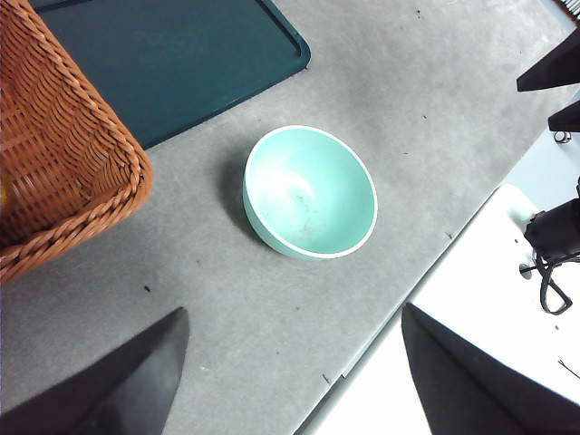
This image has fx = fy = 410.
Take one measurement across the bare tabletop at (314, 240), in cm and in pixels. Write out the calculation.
True span ~ 25.2 cm
Opposite edges: (194, 128), (392, 313)
Span in pixels = sqrt((392 - 194)**2 + (313 - 128)**2) = 271 px
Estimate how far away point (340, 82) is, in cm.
48.4
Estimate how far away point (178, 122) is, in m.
0.368
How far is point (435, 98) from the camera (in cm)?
54.6
